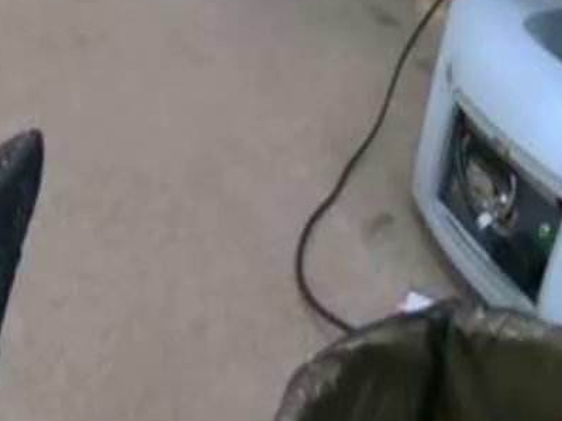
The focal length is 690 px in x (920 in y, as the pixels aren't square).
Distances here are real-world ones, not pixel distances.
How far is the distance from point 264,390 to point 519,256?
28.5 centimetres

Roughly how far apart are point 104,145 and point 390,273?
395 millimetres

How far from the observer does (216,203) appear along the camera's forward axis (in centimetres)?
86.8

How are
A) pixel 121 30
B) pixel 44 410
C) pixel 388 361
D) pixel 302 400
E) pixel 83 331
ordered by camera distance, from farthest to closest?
pixel 121 30 > pixel 83 331 > pixel 44 410 > pixel 388 361 > pixel 302 400

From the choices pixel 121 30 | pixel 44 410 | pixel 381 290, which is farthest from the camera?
pixel 121 30

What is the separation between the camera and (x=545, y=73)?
71.5 centimetres

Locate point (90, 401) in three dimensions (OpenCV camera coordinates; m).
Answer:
(-0.173, 0.130, 0.625)

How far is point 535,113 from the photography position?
70.3 centimetres

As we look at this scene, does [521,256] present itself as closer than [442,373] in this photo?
No

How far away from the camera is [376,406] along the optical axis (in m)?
0.35

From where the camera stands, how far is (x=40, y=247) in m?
0.76

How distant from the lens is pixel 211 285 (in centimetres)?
76.2

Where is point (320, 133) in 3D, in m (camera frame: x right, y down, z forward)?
(0.058, -0.088, 1.039)

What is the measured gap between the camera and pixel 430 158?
0.84 metres

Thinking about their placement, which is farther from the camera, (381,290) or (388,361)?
(381,290)

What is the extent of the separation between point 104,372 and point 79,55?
0.54 metres

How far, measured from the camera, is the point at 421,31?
1.38 metres

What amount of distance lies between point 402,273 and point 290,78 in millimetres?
400

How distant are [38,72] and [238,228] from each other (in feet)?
1.30

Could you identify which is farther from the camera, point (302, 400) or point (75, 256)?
point (75, 256)

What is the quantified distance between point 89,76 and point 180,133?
178mm

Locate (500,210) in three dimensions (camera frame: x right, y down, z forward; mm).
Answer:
(234, -1, 748)

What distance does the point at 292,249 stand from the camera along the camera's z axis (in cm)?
83.1
